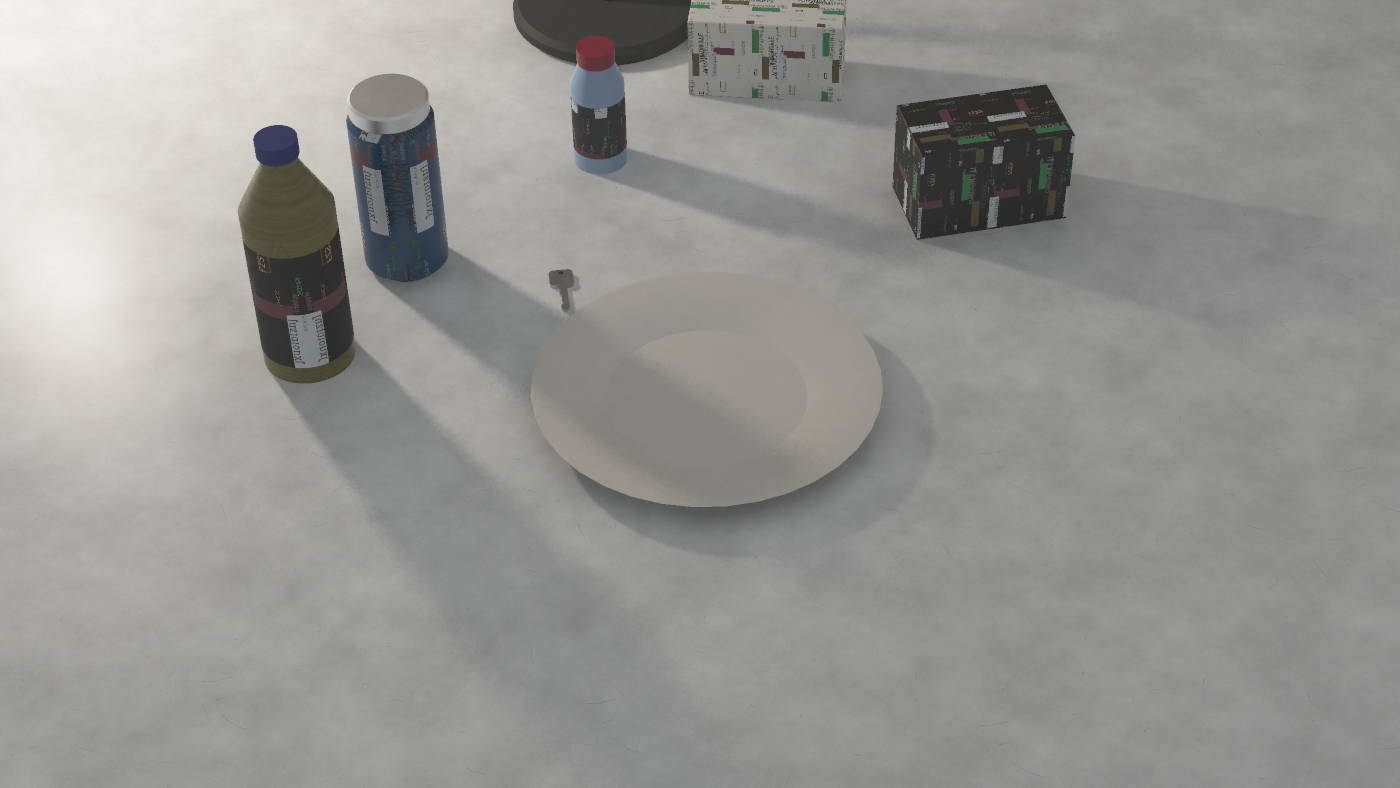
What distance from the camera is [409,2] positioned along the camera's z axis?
211.7 centimetres

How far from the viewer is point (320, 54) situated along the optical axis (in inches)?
81.06

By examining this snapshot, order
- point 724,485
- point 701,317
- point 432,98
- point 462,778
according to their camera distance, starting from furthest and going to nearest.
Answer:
1. point 432,98
2. point 701,317
3. point 724,485
4. point 462,778

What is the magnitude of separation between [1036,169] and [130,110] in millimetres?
750

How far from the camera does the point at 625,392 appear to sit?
5.673ft

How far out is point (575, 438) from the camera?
66.17 inches

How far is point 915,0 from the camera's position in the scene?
2.109 m

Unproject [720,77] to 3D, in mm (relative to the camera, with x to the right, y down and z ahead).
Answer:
(17, -261, 1992)

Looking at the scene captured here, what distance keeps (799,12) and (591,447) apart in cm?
48.0

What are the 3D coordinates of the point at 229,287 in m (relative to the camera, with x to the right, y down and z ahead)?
(-0.357, -0.081, 1.829)

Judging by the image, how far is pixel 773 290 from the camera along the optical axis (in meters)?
1.794

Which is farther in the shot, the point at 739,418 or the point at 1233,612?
the point at 739,418

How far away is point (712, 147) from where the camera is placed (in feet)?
6.407

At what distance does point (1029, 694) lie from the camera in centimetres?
152.0

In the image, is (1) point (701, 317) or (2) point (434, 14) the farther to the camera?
(2) point (434, 14)

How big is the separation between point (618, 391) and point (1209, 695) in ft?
1.558

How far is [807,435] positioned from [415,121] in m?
0.363
